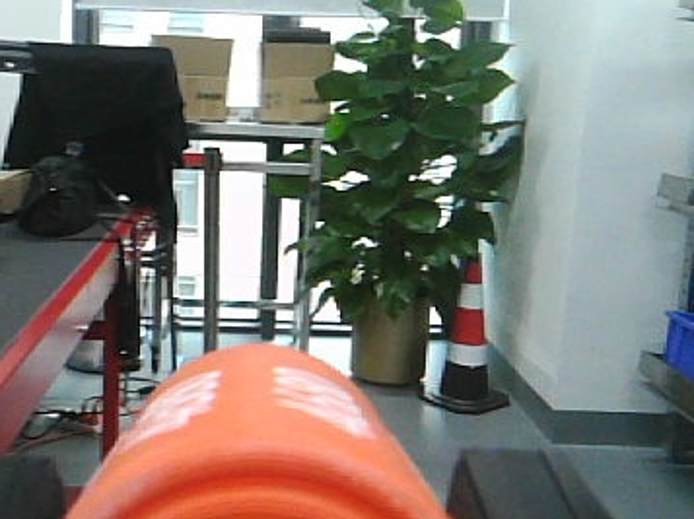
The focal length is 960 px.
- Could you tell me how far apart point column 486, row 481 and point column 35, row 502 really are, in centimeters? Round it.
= 5
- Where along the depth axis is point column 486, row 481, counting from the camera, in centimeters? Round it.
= 10
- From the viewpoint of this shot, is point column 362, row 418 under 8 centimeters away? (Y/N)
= N
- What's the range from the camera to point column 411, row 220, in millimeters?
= 4429
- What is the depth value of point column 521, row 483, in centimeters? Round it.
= 10
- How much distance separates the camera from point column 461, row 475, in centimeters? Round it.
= 11
